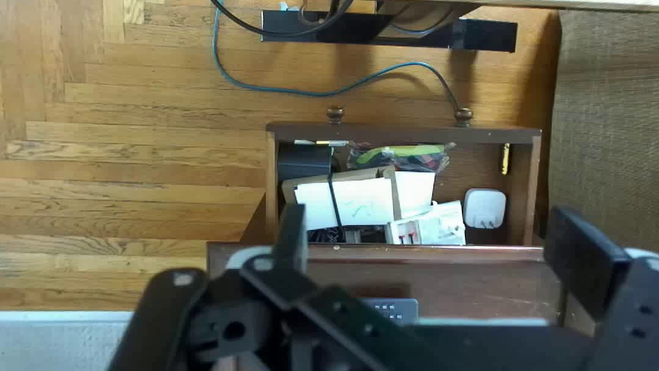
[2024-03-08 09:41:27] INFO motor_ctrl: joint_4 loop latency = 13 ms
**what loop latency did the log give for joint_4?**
the loop latency was 13 ms.

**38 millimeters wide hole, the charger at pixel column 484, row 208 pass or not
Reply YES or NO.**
NO.

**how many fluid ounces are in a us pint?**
16 fluid ounces

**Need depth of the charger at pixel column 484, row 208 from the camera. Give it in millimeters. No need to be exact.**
676 millimeters.

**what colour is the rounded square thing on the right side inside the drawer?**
it's white.

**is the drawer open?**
yes, the drawer is pulled open.

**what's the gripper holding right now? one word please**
nothing

